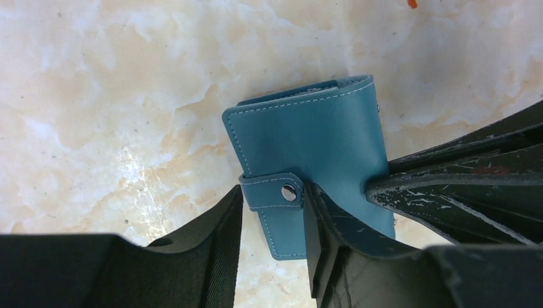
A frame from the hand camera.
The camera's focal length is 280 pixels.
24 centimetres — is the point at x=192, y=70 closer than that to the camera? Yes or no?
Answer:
yes
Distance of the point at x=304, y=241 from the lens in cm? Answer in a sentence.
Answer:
It's about 16.8 centimetres away.
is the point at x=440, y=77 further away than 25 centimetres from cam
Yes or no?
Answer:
no
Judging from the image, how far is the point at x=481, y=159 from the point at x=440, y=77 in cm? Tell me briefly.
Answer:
About 9.4 centimetres apart.
